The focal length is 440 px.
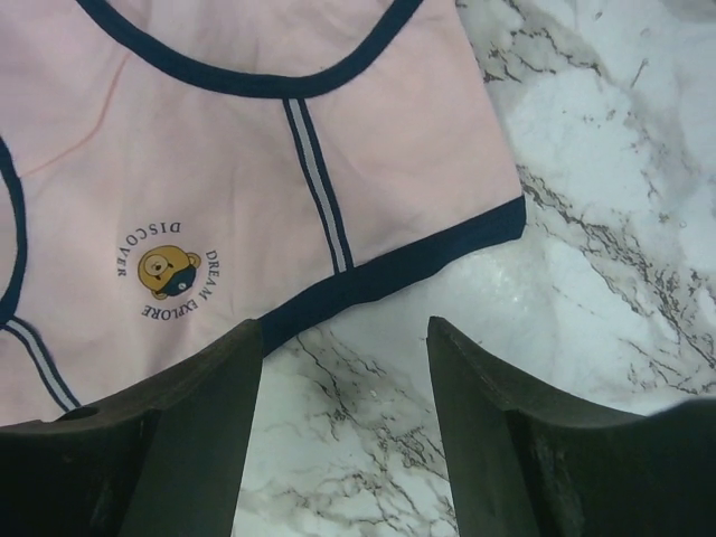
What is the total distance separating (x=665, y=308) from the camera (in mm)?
178

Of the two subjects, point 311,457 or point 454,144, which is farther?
point 311,457

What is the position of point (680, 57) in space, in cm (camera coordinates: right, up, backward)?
(11.9, 8.0, -16.2)

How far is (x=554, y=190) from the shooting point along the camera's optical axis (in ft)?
0.564

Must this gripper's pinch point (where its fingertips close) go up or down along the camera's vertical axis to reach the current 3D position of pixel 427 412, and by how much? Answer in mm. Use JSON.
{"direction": "down", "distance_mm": 41}

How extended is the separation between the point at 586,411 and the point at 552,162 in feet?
0.411

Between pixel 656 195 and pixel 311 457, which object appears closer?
pixel 656 195

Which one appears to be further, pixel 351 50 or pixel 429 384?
pixel 429 384

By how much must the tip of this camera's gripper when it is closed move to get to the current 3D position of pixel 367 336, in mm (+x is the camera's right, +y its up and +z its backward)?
(9, -8, -35)

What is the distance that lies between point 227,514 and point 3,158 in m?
0.169

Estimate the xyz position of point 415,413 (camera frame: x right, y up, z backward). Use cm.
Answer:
(2.3, -6.1, -18.9)

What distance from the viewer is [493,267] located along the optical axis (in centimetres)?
17.8

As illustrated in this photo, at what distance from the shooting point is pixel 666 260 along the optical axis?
0.573 feet

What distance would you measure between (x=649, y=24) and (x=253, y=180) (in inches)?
6.31

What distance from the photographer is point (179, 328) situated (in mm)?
186

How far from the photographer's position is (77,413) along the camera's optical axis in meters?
0.076

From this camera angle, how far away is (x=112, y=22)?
0.166m

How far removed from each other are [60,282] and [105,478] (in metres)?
0.159

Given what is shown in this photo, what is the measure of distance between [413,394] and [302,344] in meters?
0.052

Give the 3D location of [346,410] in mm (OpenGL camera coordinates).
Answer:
(-6, -60, -190)

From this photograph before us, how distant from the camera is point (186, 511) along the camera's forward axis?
0.271ft

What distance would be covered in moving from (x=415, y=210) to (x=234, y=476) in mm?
113

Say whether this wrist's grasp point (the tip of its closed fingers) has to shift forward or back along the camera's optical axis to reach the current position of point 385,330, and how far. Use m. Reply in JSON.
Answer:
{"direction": "forward", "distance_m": 0.034}

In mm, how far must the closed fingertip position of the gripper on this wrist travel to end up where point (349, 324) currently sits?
35

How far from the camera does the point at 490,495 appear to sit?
76 millimetres
